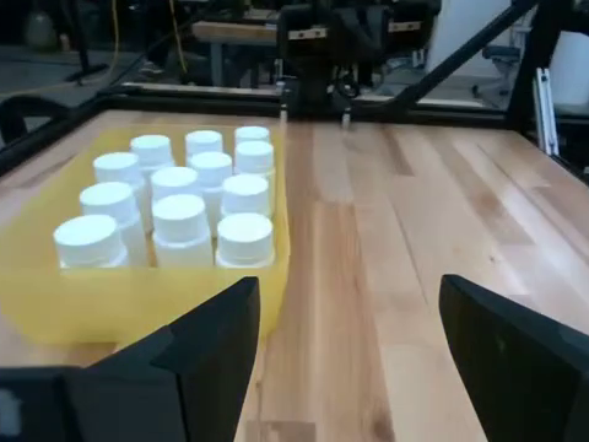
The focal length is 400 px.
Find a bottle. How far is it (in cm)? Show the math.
Pixel: (183, 235)
Edges: (152, 234), (209, 229)
Apparent size = √((209 - 152)² + (234 - 229)²) = 57 px
True size ≈ 3.8 cm
Depth = focal length × true size / apparent size = 400 × 3.8 / 57 = 26.7 cm
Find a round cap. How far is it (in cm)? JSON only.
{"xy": [87, 238], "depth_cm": 23.4}
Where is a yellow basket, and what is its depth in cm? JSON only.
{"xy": [74, 306], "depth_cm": 23.1}
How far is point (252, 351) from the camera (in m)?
0.097
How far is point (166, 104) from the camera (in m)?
0.686
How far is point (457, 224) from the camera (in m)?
0.418
